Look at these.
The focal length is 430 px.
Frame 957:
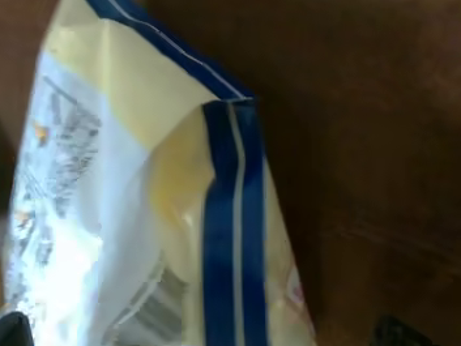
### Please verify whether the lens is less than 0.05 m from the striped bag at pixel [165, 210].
nope

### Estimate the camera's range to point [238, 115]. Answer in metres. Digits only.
0.095

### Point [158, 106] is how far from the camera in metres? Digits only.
0.093

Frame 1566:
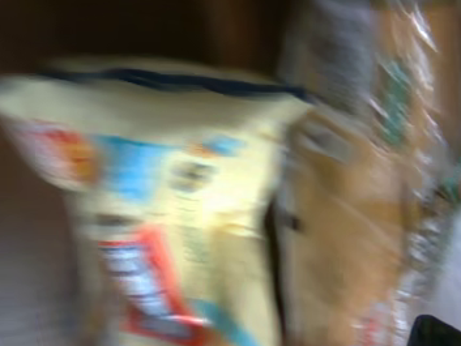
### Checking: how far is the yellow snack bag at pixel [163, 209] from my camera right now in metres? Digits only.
0.160

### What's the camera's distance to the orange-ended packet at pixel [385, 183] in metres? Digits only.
0.141

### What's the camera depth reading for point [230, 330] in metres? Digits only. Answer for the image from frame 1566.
0.197

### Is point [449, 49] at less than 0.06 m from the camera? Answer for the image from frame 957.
nope

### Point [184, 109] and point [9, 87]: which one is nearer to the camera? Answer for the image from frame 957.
point [184, 109]

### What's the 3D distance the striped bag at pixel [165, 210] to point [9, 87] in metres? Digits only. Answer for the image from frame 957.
0.147

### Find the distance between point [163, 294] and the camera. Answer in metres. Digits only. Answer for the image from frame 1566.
0.183

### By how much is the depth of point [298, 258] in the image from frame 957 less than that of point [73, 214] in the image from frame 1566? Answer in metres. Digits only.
0.102

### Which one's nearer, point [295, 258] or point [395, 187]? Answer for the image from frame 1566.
point [395, 187]

